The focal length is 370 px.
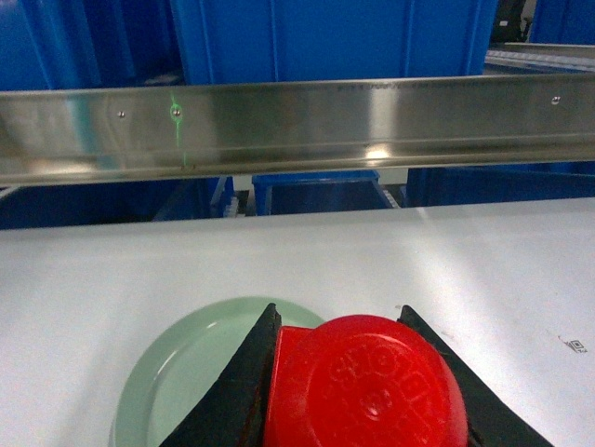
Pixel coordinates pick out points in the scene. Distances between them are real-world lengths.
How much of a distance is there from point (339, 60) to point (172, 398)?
0.343m

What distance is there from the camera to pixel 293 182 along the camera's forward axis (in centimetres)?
113.9

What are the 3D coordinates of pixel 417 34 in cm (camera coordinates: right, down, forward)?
(11.2, -19.6, 37.0)

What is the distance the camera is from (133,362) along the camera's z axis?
0.322 metres

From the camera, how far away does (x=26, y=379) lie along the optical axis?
1.029 feet

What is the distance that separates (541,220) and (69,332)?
1.836ft

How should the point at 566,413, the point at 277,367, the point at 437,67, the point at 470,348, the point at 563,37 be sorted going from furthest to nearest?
1. the point at 563,37
2. the point at 437,67
3. the point at 470,348
4. the point at 566,413
5. the point at 277,367

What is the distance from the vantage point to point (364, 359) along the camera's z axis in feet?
0.217

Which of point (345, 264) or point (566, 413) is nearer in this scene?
point (566, 413)

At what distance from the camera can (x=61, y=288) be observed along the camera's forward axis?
15.77 inches

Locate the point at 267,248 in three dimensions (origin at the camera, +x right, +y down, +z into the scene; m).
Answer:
(-0.045, 0.019, 0.444)

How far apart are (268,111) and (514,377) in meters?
0.330

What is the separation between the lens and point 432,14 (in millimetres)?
362

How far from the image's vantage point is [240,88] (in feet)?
1.202

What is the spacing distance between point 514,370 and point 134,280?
37.8cm

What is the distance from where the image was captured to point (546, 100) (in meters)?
0.403

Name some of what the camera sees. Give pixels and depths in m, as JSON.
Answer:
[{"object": "pale green plate", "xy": [178, 373], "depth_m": 0.308}, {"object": "red block", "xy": [363, 386], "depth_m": 0.063}]

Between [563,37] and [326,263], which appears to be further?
[563,37]
